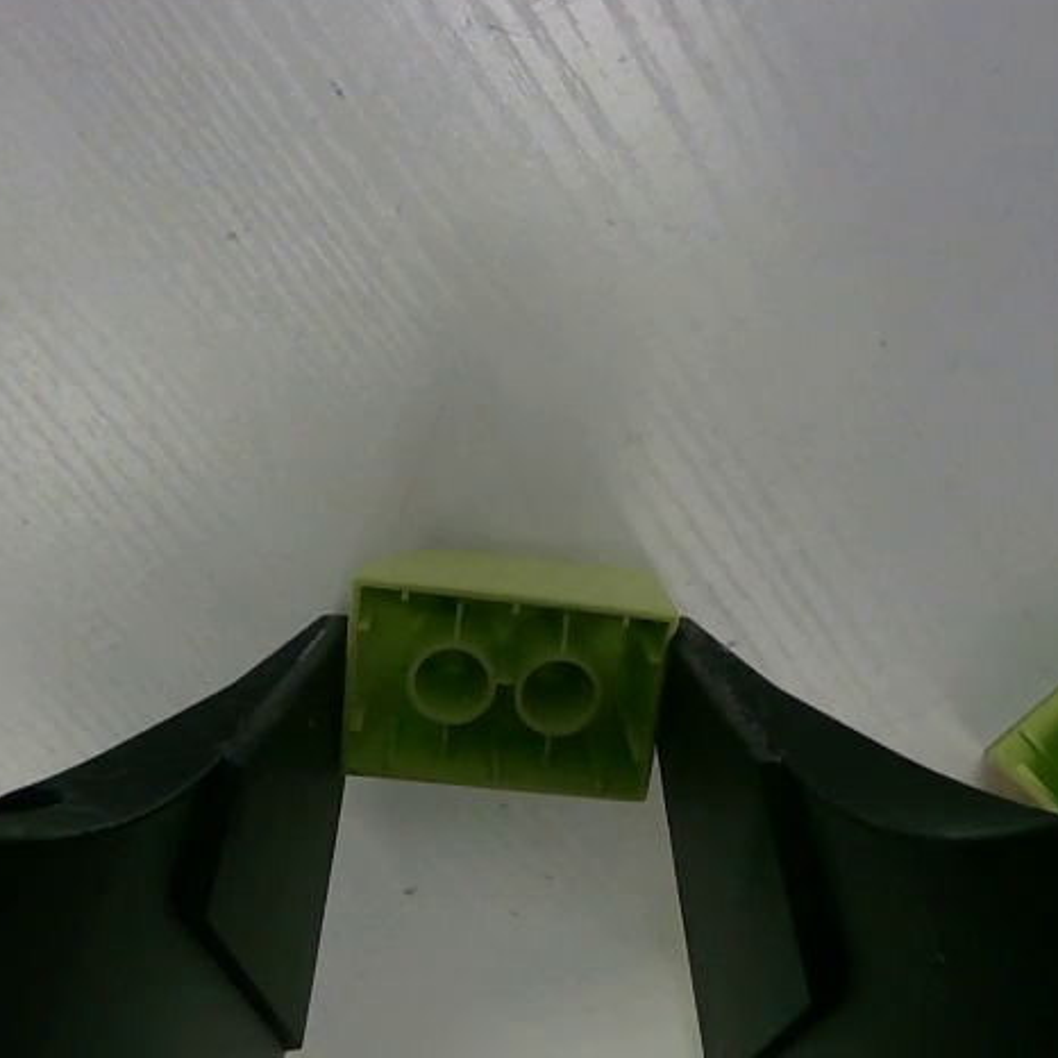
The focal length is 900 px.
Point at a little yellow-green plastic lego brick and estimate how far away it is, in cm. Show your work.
Position in the image: (500, 670)
Edge pixels: (351, 657), (658, 686)
Size in the image = √((658 − 351)² + (686 − 657)²) = 308 px
Physical size ≈ 4.5 cm
Depth = focal length × physical size ÷ size in the image = 900 × 4.5 ÷ 308 = 13.1 cm
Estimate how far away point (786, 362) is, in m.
0.141
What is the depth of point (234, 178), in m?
0.130
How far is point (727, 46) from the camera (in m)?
0.128
